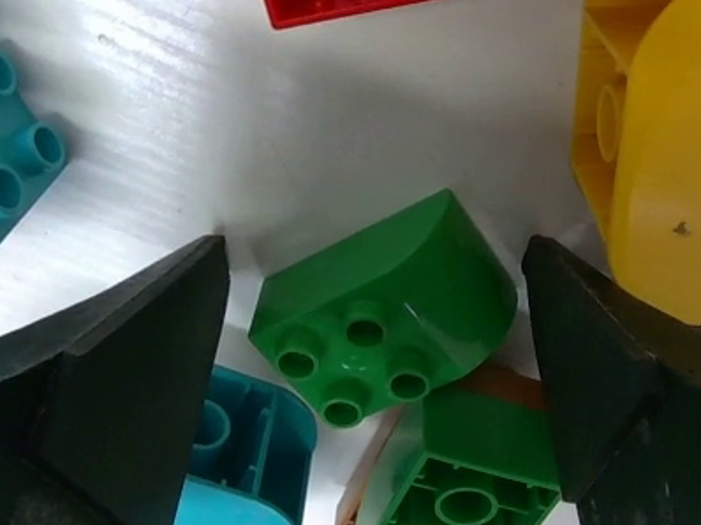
Treated as a south-up map, would the green brick at pixel x=462, y=487 lie to the south of the dark green lego at pixel x=379, y=319?
Options: no | yes
Answer: no
Turn the image upside down: which of the green brick at pixel x=462, y=487 or the dark green lego at pixel x=379, y=319 would now appear lower?
Options: the dark green lego | the green brick
Answer: the dark green lego
To centre the green brick at pixel x=462, y=487 by extending the frame, which side should I extend, left or right?
Options: right | left
Answer: right
